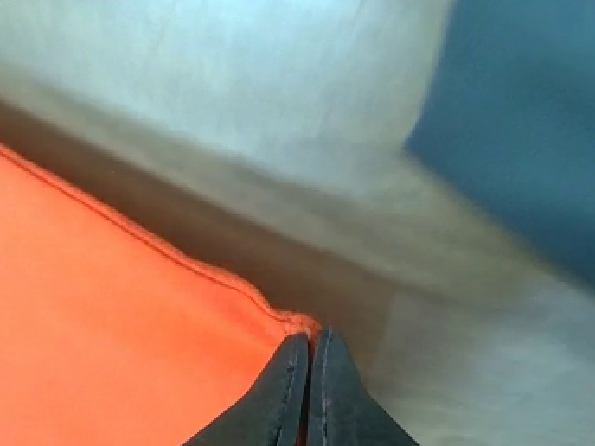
- Which one is closer up, the spot at pixel column 80, row 363 or the spot at pixel column 443, row 420?
- the spot at pixel column 443, row 420
- The spot at pixel column 533, row 348 — depth, in mm? Spell it out.
- one hundred seventy-eight millimetres
- Tell me how far into the scene the spot at pixel column 137, row 108 sits, measured from the camera. Answer in mm. Spell it out.
- one hundred ninety-eight millimetres
- What's the distance to the spot at pixel column 99, row 350 from the camera position, in mm? Spell it out.
- two hundred nineteen millimetres
